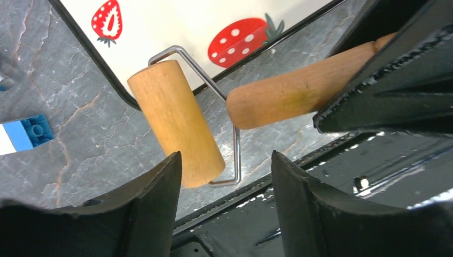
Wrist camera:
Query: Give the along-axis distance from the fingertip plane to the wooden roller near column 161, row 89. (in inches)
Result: About 1.5in, forward only.
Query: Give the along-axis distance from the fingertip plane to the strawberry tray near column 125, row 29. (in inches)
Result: About 5.8in, forward only.
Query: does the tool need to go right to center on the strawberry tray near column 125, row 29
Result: no
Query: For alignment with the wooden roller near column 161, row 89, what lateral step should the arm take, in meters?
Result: That's 0.044m left.
